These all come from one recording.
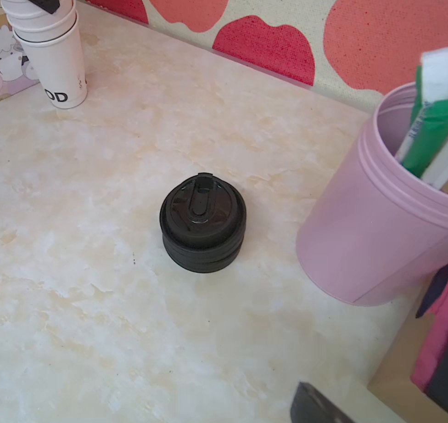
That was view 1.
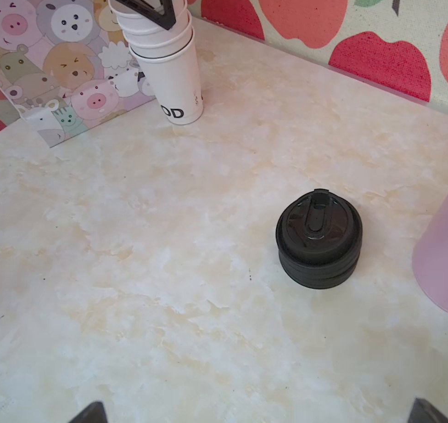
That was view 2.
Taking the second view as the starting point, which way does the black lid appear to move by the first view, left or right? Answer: left
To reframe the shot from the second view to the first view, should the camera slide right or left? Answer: right
